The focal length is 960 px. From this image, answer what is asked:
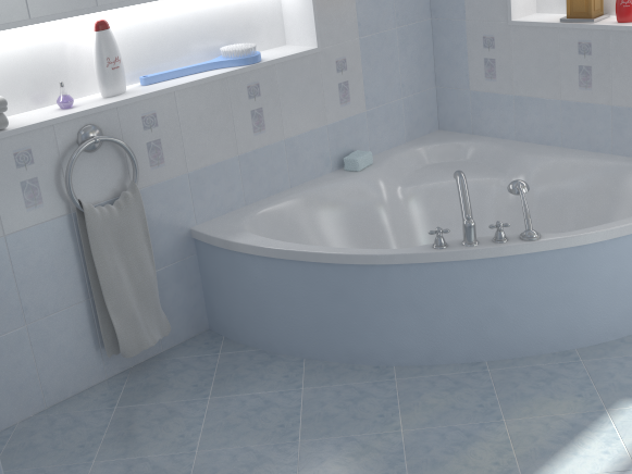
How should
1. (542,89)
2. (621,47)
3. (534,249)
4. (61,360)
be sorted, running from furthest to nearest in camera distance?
(542,89) > (621,47) > (61,360) > (534,249)

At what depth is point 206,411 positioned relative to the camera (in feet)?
11.1

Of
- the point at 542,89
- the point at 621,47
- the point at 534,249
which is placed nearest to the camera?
the point at 534,249

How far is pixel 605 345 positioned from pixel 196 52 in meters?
1.97

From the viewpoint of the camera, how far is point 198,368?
3687 millimetres

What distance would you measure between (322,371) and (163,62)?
1.36 metres

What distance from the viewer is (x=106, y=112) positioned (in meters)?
3.47

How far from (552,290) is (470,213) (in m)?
0.40

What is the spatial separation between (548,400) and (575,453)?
1.03 feet

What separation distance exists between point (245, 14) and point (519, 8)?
1232mm

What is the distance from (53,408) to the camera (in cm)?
353

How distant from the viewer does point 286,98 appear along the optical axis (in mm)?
4051

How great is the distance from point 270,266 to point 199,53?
0.97 m

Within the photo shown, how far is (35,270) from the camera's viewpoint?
340 centimetres

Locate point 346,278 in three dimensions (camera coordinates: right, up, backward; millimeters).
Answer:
(110, -149, -3440)

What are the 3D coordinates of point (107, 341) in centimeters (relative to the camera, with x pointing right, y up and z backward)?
(-76, -38, -361)

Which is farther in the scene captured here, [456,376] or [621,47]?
[621,47]

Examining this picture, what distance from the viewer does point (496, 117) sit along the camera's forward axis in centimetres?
450

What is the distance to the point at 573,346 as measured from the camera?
11.4ft

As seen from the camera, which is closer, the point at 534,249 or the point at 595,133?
the point at 534,249

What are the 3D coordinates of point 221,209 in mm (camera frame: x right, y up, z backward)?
(-379, 112, -3918)

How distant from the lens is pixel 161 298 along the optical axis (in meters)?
3.80

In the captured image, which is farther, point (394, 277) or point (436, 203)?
point (436, 203)
